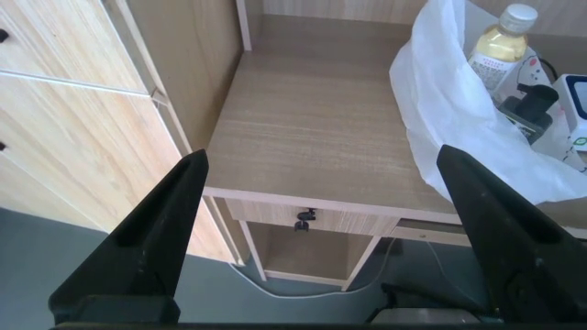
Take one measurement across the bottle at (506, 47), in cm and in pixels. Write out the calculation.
Physical span ~ 6.0 cm
Edge pixels: (485, 30), (521, 58)
Span in pixels = sqrt((521 - 485)**2 + (58 - 30)**2) = 46 px
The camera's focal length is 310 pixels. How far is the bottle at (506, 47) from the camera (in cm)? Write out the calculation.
Depth = focal length * physical span / span in pixels = 310 * 6.0 / 46 = 40.4 cm
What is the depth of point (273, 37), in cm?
65.1
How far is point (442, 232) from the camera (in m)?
0.510
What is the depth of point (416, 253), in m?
1.111
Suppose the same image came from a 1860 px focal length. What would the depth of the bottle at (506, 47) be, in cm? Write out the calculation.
Depth = focal length * physical span / span in pixels = 1860 * 6.0 / 46 = 242.6 cm
